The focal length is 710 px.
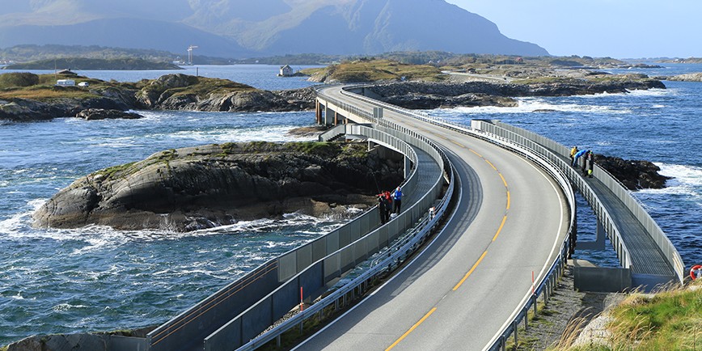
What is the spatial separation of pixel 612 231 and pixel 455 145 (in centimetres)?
2894

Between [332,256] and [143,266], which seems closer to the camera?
[332,256]

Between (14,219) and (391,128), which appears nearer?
(14,219)

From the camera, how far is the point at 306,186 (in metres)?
56.6

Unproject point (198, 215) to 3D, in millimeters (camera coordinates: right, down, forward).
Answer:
(-10965, 2879, 51250)

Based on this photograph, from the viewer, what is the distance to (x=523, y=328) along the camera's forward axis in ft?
70.7

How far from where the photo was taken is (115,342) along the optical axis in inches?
760

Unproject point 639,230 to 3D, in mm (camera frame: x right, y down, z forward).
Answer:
(12802, 2424, 31641)

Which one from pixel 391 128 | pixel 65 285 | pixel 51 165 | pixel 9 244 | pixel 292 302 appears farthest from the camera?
pixel 51 165

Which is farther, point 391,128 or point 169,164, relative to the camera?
point 391,128

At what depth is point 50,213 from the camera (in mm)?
51781

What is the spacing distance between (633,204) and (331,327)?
18526 millimetres

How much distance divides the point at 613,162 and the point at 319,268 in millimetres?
47820

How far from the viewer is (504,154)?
2114 inches

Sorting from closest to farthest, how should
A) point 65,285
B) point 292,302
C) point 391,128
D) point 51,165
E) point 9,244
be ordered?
point 292,302 → point 65,285 → point 9,244 → point 391,128 → point 51,165

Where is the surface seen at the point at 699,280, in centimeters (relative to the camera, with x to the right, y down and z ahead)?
(1221, 367, 2498)

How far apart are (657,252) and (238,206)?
106 ft

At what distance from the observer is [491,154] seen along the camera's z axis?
54.1m

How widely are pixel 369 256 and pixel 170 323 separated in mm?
10773

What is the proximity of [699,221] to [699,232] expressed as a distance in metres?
3.26

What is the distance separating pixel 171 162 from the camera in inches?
2168

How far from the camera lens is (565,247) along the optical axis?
89.2ft

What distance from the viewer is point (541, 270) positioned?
26688mm
